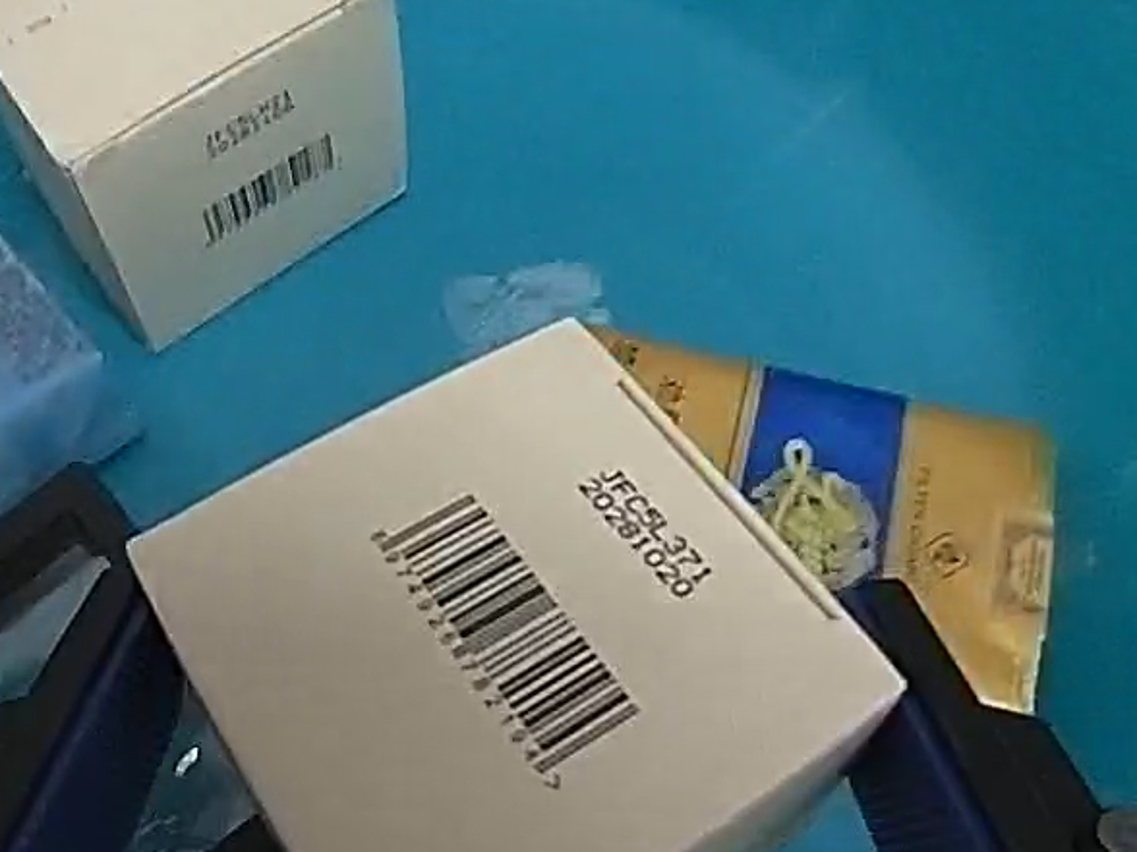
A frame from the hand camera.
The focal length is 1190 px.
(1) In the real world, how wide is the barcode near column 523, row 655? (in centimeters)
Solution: 1.0cm
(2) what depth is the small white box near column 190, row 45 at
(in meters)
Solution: 0.174m
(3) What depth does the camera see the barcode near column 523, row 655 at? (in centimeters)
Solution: 9.6cm
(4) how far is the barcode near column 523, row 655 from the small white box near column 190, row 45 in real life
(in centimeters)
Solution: 11.4cm
